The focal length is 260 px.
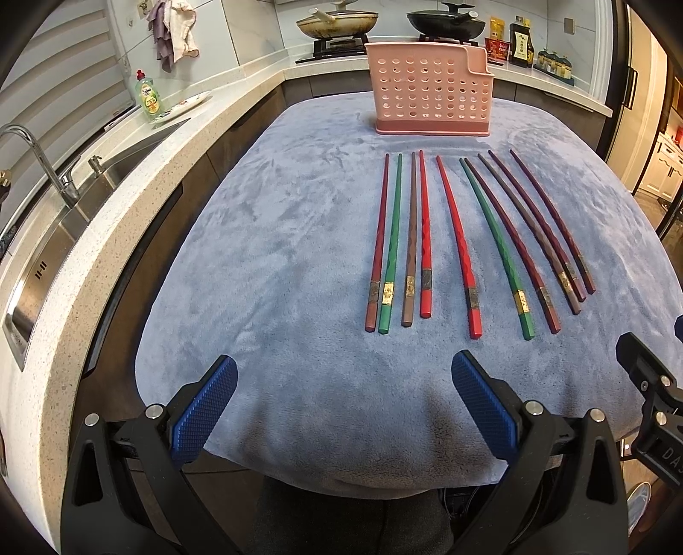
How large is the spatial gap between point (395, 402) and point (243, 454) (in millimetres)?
109

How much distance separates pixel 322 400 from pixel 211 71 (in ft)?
3.308

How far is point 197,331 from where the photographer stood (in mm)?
198

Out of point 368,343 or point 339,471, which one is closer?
point 339,471

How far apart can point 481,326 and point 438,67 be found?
1.072 ft

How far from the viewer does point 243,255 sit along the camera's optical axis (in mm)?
240

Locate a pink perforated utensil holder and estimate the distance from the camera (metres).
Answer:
[431,100], 0.293 metres

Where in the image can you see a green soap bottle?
(147,98)

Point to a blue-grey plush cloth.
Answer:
(265,265)

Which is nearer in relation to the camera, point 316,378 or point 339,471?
point 339,471

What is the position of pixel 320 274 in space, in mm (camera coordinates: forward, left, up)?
(214, 18, 2)

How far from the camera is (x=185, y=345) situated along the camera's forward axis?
0.630ft

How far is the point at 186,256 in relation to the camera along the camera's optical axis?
0.258m

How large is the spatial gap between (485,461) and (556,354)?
3.63 inches

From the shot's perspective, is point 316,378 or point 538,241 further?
point 538,241

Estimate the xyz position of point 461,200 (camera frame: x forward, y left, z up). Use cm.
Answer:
(24.2, -12.2, 7.9)

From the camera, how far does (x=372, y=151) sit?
1.050ft

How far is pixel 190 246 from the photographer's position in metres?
0.267

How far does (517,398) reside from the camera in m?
0.070

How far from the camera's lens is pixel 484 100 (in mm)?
279
